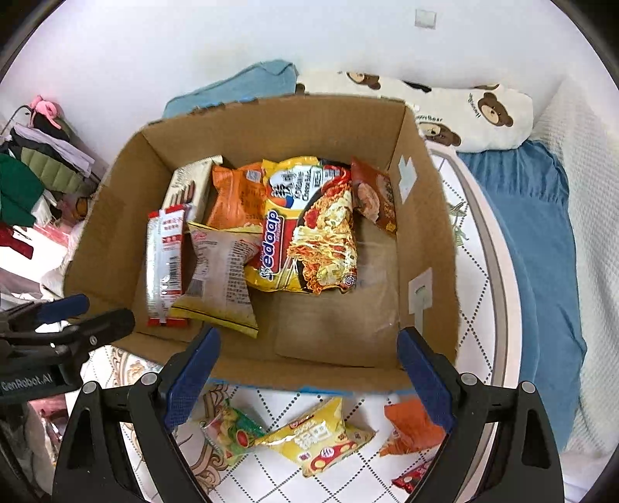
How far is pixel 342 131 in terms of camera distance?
9.23 inches

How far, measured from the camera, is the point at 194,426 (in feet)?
0.716

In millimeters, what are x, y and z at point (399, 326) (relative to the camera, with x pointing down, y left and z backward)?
(61, -87, -212)

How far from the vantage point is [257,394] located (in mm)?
215

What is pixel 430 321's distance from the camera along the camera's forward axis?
0.492 ft

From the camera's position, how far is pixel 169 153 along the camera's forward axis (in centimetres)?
26.4

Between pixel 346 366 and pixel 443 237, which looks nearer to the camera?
pixel 443 237

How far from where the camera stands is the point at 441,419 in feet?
0.193

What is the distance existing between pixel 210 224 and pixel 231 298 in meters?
0.097

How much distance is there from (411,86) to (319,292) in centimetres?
95.6

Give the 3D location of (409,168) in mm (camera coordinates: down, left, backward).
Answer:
(-91, -98, -204)

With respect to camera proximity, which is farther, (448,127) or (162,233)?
(448,127)

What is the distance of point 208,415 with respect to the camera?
0.715ft

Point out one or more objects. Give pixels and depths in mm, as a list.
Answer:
- orange bag [410, 426]: 157 mm
- green candy bag [232, 433]: 195 mm
- yellow packet [321, 437]: 160 mm

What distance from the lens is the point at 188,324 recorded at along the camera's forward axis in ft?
0.749

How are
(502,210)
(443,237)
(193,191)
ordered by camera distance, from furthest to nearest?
(502,210)
(193,191)
(443,237)

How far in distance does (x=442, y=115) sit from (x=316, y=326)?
88.3 centimetres

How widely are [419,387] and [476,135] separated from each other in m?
0.927
